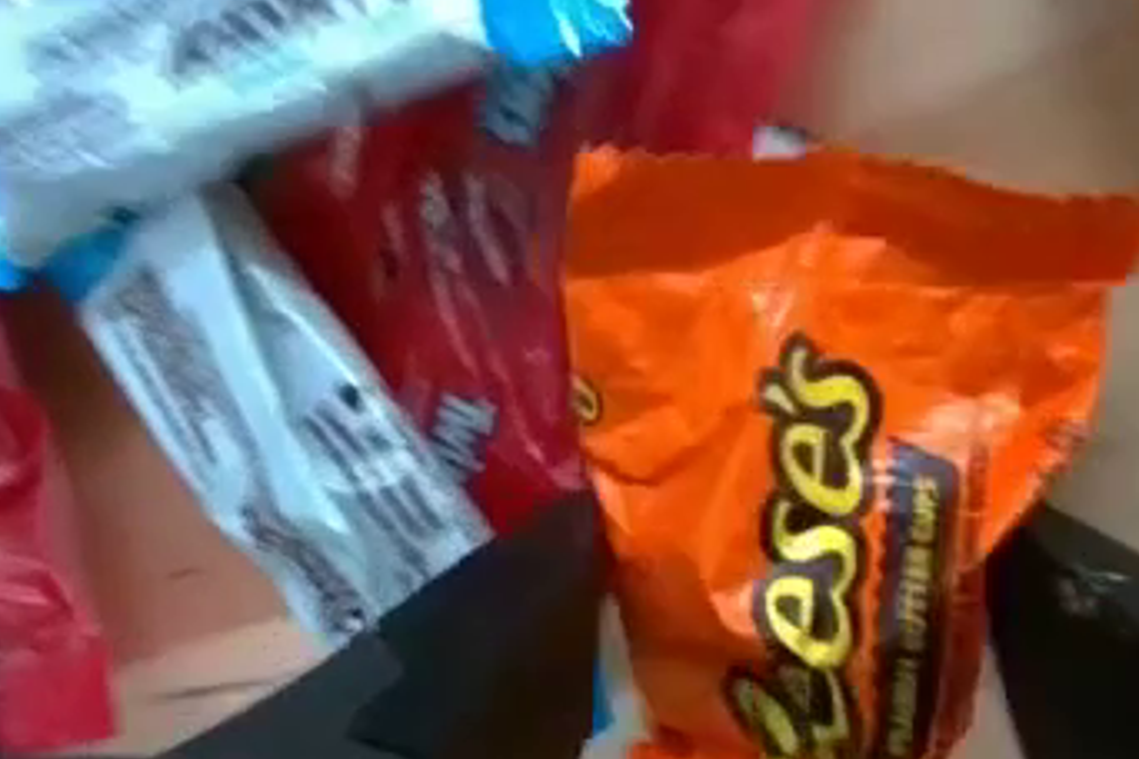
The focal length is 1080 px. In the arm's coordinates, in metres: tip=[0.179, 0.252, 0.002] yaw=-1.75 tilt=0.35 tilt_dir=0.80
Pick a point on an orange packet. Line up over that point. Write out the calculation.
Orange packet: at (837, 304)
Spot straight below the gripper: (805, 549)
Error right in the picture: about 0.006 m
Error up in the picture: about 0.027 m
Picture right, in the arm's axes = (cos(yaw), sin(yaw)) = (cos(-1.75), sin(-1.75)) = (-0.178, -0.984)
Picture up, in the arm's axes = (-sin(yaw), cos(yaw)) = (0.984, -0.178)
Move = error right * picture right + error up * picture up = 0.006 * (-0.178, -0.984) + 0.027 * (0.984, -0.178) = (0.025, -0.011) m
Target = tip + move = (0.179, 0.252) + (0.025, -0.011) = (0.204, 0.241) m
Length of the move = sqrt(0.025^2 + (-0.011)^2) = 0.027 m
Lined up already (within 0.02 m)? 0.027 >= 0.02, so no
